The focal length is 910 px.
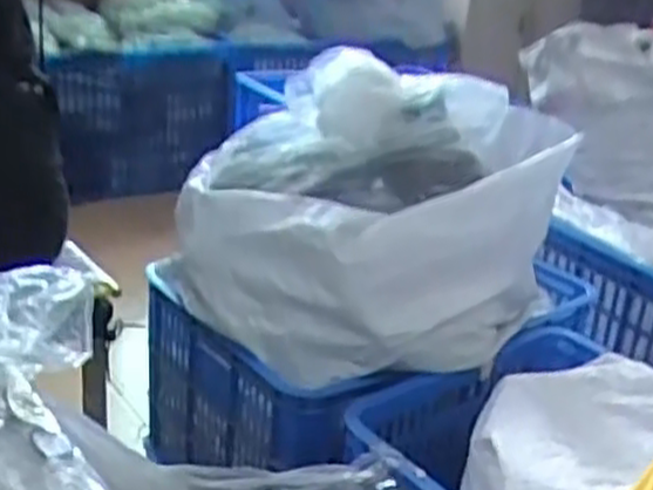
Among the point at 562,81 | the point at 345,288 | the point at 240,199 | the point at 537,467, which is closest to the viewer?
the point at 537,467

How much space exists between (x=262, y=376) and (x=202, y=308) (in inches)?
5.08

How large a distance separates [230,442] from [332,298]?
28.8 centimetres

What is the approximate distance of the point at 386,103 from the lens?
1.115 metres

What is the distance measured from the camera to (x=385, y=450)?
0.944 metres

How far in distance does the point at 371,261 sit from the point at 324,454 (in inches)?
9.39

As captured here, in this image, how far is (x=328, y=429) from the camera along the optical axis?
3.507ft

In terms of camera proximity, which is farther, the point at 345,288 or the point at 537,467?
the point at 345,288

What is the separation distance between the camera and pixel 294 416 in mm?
1054

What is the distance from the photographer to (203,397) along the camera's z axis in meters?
1.251

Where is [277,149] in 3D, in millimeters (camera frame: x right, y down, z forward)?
(-64, -124, 1182)

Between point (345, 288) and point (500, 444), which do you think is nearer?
point (500, 444)

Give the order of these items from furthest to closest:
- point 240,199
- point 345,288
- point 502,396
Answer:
point 240,199
point 345,288
point 502,396

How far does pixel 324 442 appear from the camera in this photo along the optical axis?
1.073m

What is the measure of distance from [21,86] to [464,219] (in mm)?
563

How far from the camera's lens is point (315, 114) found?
3.513ft

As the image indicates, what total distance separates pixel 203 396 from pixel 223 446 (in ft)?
0.245

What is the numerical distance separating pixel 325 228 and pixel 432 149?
7.82 inches

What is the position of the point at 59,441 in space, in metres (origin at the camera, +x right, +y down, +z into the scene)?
(-0.184, 0.135, 0.630)

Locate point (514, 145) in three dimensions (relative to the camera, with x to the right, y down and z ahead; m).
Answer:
(0.256, -0.135, 1.232)

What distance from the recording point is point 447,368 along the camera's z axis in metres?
1.094

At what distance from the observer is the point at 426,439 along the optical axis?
1.125 m

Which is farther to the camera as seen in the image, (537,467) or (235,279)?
(235,279)
